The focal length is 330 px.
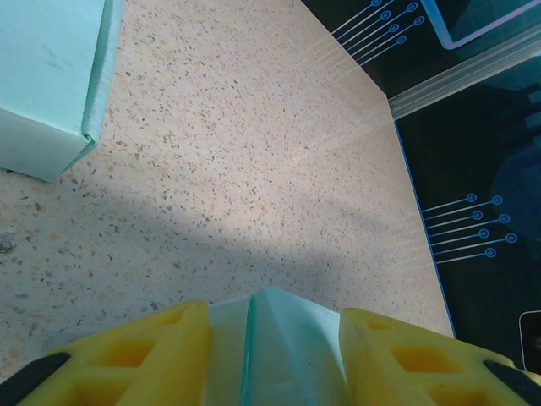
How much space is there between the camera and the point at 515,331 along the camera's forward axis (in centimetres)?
55.7

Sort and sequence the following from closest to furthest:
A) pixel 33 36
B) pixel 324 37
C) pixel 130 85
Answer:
pixel 33 36 → pixel 130 85 → pixel 324 37

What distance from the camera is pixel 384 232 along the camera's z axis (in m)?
0.467

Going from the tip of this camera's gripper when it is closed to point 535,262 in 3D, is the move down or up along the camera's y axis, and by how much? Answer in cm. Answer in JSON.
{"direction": "down", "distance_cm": 6.9}

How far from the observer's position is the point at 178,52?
25.1 centimetres

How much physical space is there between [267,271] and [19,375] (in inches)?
7.84

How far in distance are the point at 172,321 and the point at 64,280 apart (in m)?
0.094

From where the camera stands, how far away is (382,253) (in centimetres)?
43.9

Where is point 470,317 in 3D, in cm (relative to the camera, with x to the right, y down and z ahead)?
(36.9, 21.2, 60.2)

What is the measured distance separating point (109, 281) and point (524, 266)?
666 millimetres

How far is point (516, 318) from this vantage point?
0.559 metres

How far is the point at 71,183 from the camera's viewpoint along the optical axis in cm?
16.0

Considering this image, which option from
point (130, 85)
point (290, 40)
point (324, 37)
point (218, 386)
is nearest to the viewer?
point (218, 386)

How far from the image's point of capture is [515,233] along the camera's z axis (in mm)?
587

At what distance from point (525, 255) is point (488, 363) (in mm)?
653

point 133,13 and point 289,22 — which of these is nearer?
point 133,13

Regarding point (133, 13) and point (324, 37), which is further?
point (324, 37)

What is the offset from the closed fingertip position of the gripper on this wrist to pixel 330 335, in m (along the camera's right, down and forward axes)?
(0.018, 0.008, 0.012)

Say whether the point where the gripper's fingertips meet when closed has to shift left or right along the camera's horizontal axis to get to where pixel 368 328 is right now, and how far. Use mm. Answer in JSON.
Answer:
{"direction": "right", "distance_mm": 22}

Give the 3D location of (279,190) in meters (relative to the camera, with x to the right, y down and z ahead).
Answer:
(0.008, -0.011, 0.298)

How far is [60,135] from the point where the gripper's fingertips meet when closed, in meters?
0.105

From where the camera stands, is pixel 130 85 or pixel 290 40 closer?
pixel 130 85

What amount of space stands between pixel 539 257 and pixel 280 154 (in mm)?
531

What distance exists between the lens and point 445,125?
704 mm

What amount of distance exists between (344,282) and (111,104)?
0.858ft

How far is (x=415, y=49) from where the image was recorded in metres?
0.629

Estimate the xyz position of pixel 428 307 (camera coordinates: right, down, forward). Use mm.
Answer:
(250, 166, 516)
